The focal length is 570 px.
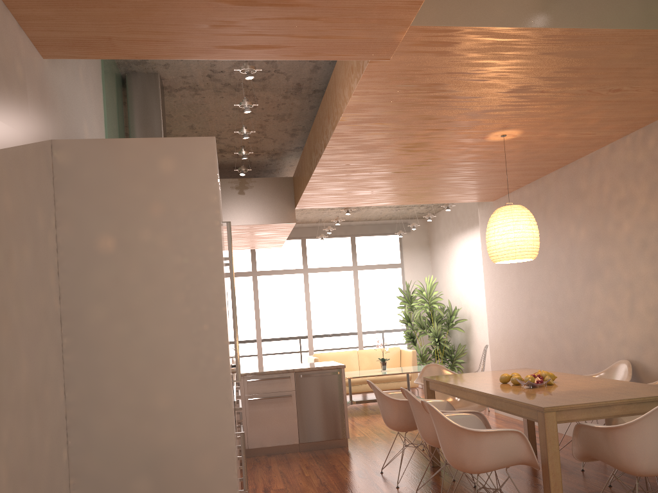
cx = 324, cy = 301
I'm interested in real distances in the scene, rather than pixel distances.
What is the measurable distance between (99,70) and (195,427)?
2.49 metres

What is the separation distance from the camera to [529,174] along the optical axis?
601cm

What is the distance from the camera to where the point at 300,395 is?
20.1ft

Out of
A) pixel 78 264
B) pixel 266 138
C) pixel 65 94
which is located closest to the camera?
pixel 78 264

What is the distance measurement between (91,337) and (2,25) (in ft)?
4.11

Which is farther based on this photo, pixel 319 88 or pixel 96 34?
pixel 319 88

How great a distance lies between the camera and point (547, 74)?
3.47m

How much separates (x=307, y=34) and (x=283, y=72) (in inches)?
87.1

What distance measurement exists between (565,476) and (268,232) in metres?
4.61

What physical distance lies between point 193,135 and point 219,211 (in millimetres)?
3583

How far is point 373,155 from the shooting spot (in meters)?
4.90

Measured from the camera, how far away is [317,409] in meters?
6.16

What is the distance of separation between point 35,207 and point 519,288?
5756 mm

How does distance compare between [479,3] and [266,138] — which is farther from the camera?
[266,138]

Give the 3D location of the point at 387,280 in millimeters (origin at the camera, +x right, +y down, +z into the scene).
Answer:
(1279, -425, 11649)

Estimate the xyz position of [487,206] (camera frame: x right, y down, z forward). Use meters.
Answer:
(2.16, -1.27, 7.53)

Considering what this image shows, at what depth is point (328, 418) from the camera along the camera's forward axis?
617cm

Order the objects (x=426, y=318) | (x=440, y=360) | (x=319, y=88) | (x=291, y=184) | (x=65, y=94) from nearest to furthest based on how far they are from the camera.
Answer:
1. (x=65, y=94)
2. (x=319, y=88)
3. (x=291, y=184)
4. (x=426, y=318)
5. (x=440, y=360)

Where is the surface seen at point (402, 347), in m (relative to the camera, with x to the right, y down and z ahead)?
(1.59, 0.95, 11.63)

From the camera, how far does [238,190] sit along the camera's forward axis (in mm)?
6854

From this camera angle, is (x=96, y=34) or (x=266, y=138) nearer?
(x=96, y=34)

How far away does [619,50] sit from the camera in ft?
10.5

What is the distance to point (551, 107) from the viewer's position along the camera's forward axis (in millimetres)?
4041
